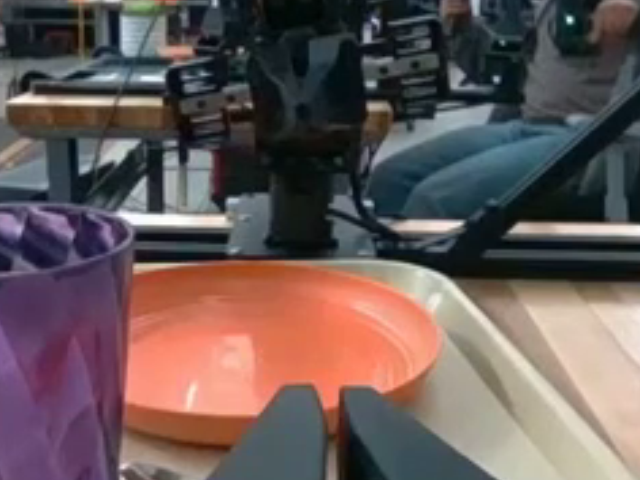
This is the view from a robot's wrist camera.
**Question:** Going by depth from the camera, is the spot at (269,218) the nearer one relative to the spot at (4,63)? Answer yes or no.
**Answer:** Yes

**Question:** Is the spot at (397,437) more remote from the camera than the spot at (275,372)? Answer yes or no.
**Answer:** No

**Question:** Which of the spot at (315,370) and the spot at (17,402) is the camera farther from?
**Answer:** That's the spot at (315,370).

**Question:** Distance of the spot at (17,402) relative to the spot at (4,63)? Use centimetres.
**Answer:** Straight line: 577.5 centimetres.

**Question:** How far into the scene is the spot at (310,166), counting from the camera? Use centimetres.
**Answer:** It's 75.1 centimetres away.

